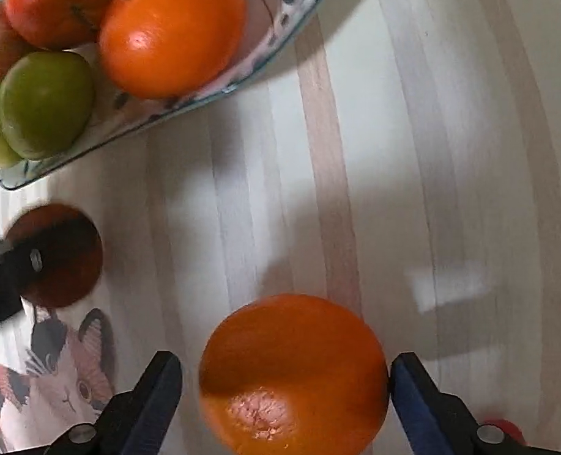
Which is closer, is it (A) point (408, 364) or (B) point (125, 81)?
(A) point (408, 364)

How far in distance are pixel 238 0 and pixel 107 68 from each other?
57mm

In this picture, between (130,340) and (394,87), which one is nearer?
(394,87)

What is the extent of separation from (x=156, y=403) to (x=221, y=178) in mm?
101

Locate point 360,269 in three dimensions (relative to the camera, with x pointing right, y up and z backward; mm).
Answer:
(30, -15, -137)

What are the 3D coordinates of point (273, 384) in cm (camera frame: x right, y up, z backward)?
(-0.2, -3.9, -8.9)

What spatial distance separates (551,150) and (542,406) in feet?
0.31

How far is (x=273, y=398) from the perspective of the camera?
8.8 centimetres

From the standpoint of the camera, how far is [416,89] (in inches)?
5.09

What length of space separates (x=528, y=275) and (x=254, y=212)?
0.358 feet

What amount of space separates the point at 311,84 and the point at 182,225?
8.4 centimetres

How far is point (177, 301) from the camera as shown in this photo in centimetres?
17.0

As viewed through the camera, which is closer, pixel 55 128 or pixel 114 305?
pixel 55 128

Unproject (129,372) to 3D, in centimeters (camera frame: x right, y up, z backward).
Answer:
(-8.3, -7.8, -18.4)

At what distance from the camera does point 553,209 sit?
10.9 centimetres

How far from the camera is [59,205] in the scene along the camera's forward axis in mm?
153

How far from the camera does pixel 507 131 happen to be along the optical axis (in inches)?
4.57

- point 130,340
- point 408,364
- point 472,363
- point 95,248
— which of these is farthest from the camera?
point 130,340

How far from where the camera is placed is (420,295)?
0.419 feet

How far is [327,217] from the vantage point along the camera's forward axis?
142 mm

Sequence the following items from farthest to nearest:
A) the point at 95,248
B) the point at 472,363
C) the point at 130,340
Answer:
the point at 130,340, the point at 95,248, the point at 472,363

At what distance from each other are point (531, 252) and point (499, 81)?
64 mm

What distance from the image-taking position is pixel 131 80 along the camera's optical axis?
0.13m
